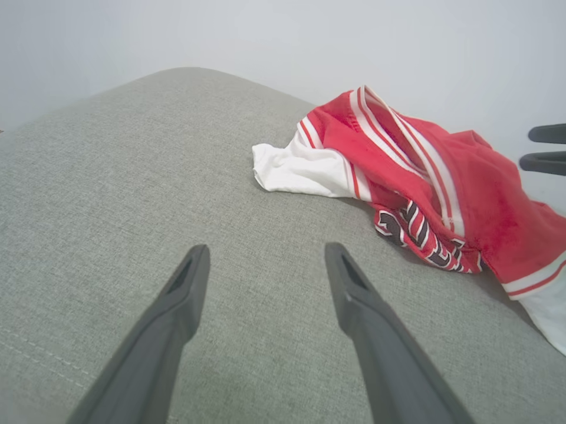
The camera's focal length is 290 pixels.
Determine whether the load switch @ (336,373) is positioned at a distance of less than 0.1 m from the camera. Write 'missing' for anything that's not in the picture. missing
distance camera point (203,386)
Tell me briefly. 0.181 m, roughly.
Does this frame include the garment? Yes.
